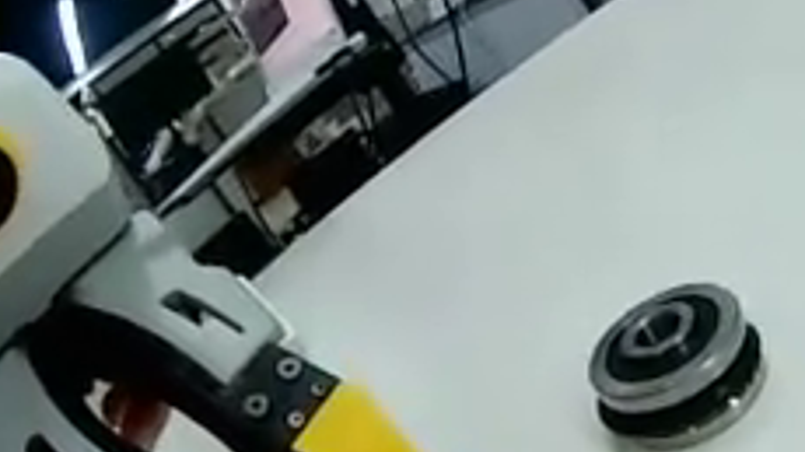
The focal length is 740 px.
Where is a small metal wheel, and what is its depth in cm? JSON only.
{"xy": [677, 369], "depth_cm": 16.9}
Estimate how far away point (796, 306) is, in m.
0.19
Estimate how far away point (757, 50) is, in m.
0.39
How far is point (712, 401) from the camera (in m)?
0.17
